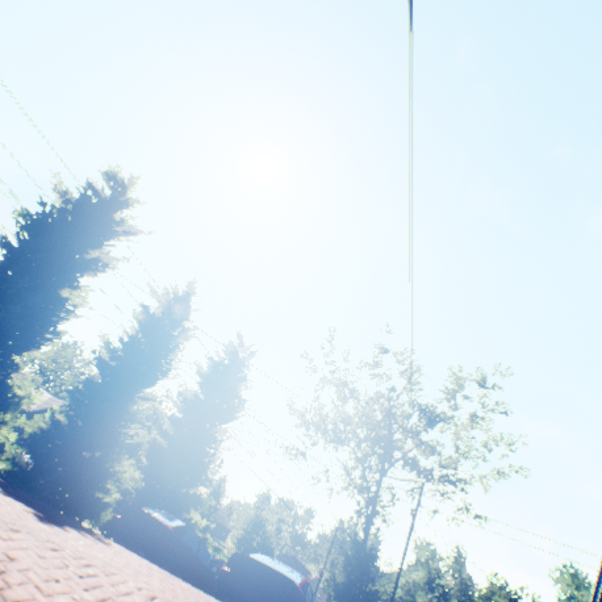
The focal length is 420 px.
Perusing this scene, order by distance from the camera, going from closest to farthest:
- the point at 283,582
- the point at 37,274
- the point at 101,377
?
the point at 283,582, the point at 37,274, the point at 101,377

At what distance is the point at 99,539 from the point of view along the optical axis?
7.01m

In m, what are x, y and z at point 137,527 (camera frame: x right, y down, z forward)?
(-4.45, 6.18, 10.69)

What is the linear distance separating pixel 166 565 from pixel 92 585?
839 centimetres

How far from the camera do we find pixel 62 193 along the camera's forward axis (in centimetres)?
1382

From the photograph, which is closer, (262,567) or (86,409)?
(262,567)

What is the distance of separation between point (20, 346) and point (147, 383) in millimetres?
5423

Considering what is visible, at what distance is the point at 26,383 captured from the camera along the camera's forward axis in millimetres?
12161

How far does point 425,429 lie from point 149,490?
74.7 feet

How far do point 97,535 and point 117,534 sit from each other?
12.7 feet

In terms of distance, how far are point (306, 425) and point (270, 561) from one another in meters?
33.0

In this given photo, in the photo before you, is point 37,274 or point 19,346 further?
point 37,274

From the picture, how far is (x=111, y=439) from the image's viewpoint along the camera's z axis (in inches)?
580

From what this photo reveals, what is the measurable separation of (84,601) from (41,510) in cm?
433

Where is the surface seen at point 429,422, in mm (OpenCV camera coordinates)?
(9497, 9286, 31907)

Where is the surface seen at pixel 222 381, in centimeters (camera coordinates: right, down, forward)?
(-421, 438, 2184)

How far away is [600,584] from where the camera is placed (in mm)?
10662

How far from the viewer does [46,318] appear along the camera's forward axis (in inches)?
477

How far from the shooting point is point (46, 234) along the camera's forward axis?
1254cm

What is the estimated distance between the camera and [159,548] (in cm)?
1047

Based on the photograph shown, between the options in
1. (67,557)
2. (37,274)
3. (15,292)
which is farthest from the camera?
(37,274)

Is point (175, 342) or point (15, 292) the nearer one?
point (15, 292)

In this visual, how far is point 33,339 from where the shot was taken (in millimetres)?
11712
